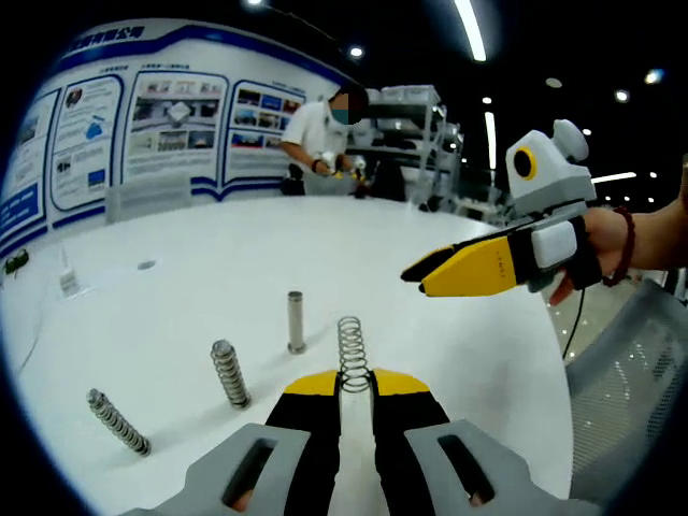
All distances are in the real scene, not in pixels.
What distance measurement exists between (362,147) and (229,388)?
253.8 cm

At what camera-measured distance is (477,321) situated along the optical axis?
0.261 metres

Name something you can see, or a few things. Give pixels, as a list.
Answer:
- spring (352, 344)

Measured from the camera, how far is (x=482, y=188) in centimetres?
448.2

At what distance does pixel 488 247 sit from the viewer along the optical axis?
10.3cm

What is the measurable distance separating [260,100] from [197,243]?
222.3 centimetres

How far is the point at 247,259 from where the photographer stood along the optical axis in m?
0.365

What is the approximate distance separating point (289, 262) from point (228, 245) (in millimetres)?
155

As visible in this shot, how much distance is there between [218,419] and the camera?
0.361 feet

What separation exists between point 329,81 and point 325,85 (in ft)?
0.383

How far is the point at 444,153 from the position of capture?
297.5 centimetres

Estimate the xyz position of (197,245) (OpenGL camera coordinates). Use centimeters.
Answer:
(-31.6, 3.8, -39.8)

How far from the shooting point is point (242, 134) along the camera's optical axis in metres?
1.820

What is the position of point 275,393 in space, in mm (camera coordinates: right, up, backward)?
(-55, -97, -144)

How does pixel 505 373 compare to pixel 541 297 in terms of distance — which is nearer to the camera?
pixel 505 373

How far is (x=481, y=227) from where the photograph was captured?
1123mm

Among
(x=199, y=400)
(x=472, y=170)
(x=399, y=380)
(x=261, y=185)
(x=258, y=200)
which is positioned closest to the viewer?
(x=399, y=380)

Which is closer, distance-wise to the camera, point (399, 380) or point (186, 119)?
point (399, 380)
